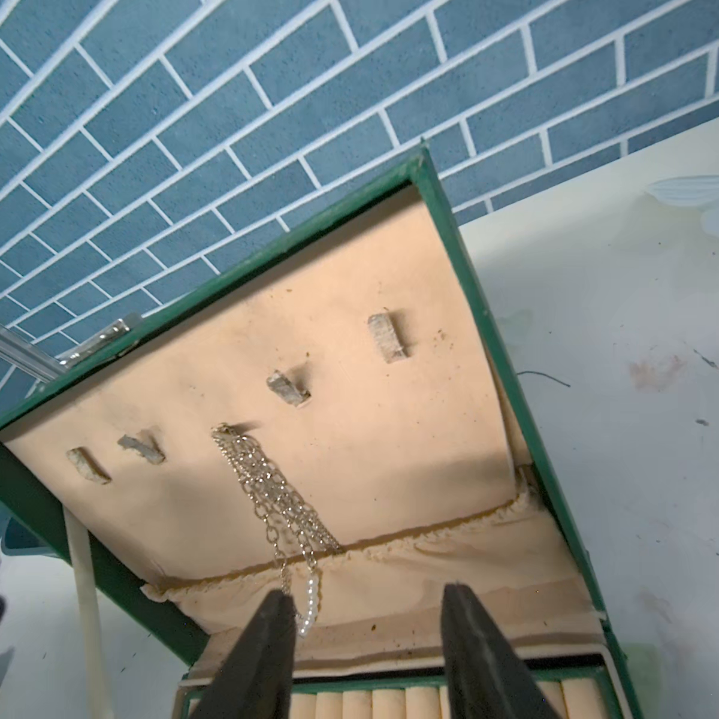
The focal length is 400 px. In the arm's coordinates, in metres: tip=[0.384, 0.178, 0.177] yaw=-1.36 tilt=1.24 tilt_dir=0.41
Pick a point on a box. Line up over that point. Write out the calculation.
Box: pixel (409, 447)
Spot straight below the gripper: (524, 688)
Gap right in the image ≈ 0.003 m
Gap up in the image ≈ 0.057 m
Image right, in the arm's axes = (cos(yaw), sin(yaw)) = (cos(-1.36), sin(-1.36)) = (0.209, -0.978)
Image up, in the arm's axes = (-sin(yaw), cos(yaw)) = (0.978, 0.209)
Move = gap right × image right + gap up × image up = 0.003 × (0.209, -0.978) + 0.057 × (0.978, 0.209) = (0.056, 0.009) m
New position = tip + move = (0.384, 0.178) + (0.056, 0.009) = (0.440, 0.187) m
Length of the move = √(0.056² + 0.009²) = 0.057 m
Lined up before the move (within 0.02 m)? 0.057 ≥ 0.02, so no
